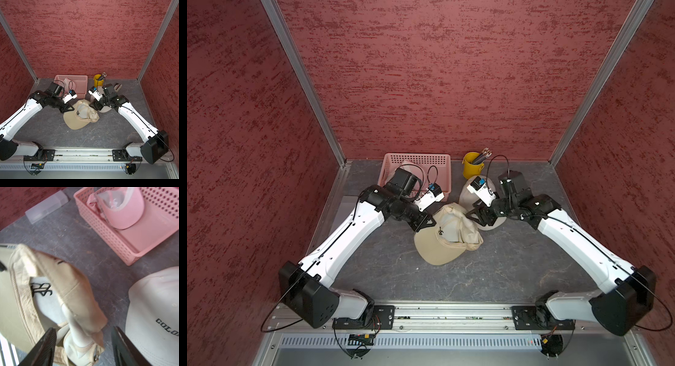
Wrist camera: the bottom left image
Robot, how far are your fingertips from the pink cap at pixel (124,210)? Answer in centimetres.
~45.0 centimetres.
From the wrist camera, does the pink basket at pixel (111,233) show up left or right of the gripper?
Right.
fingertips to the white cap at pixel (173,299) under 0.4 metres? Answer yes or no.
Yes.
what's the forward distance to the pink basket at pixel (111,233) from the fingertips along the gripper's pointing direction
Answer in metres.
~0.269 metres.
